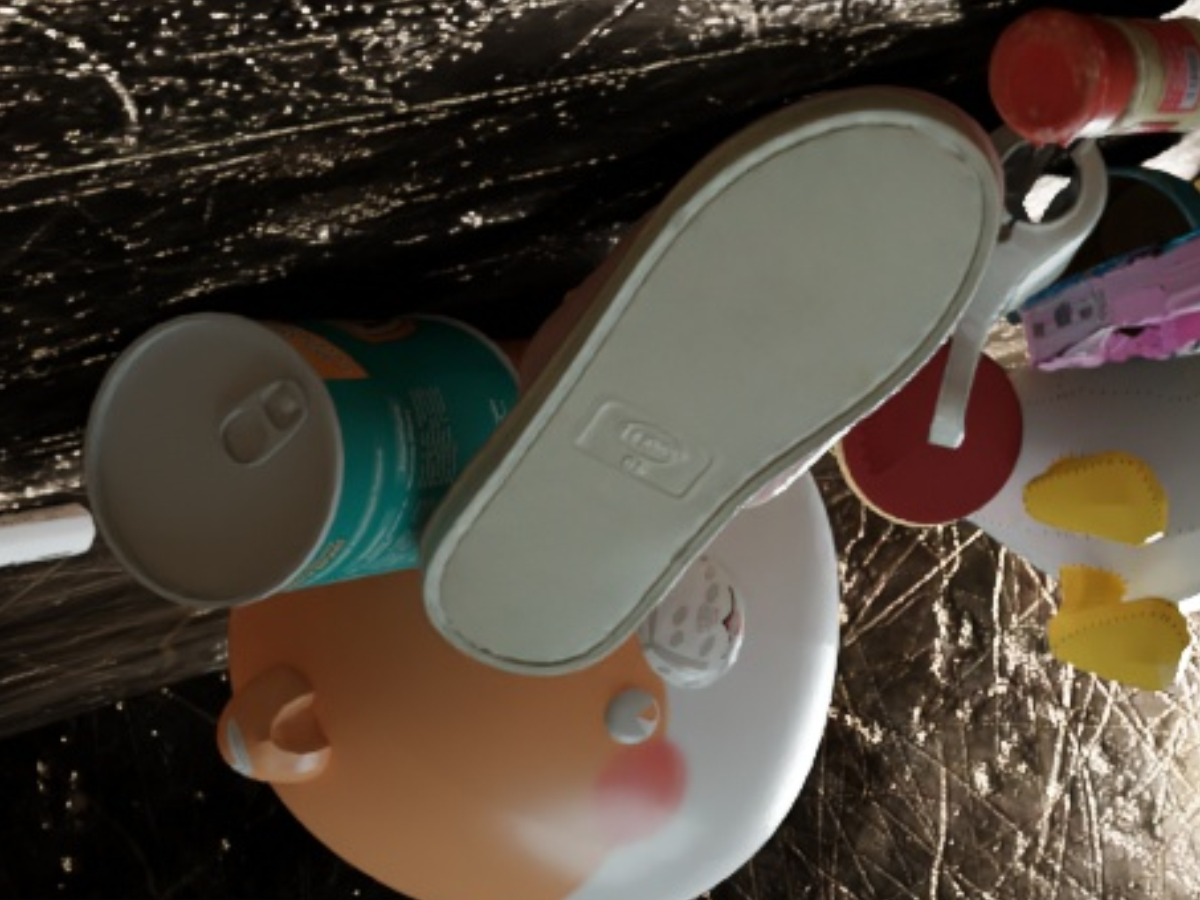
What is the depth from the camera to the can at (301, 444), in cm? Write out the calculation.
Opposite edges: (89, 414), (510, 411)
Physical span parallel to the image plane ≈ 15.3 cm
Span in pixels = √((510 − 89)² + (414 − 411)²) = 421 px
Focal length ≈ 2430 px
Distance from the camera = focal length × physical span / span in pixels = 2430 × 15.3 / 421 = 88.3 cm
